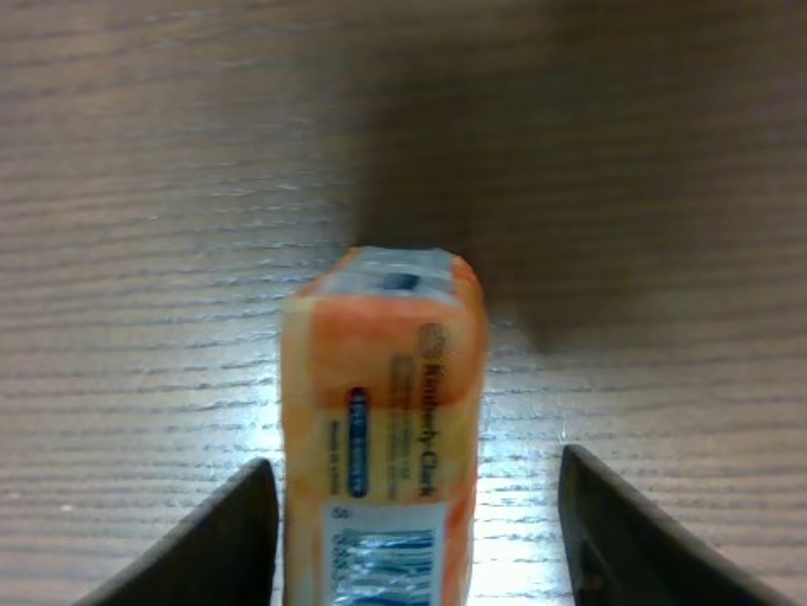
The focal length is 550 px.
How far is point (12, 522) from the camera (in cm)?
13.7
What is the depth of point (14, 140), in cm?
11.7
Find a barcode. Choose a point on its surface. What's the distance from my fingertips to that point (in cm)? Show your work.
Where the fingertips would meet: at (404, 501), depth ≈ 9.5 cm
Barcode: at (382, 571), depth ≈ 7.1 cm
Forward = object depth - fingertip depth = 7.1 - 9.5 = -2.4 cm
Right of the fingertips ≈ -0.3 cm
Down from the fingertips ≈ 0.1 cm
Total distance = sqrt(forward^2 + right^2 + down^2) = sqrt((-2.4)^2 + (-0.3)^2 + 0.1^2) = 2.4 cm
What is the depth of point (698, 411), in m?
0.119
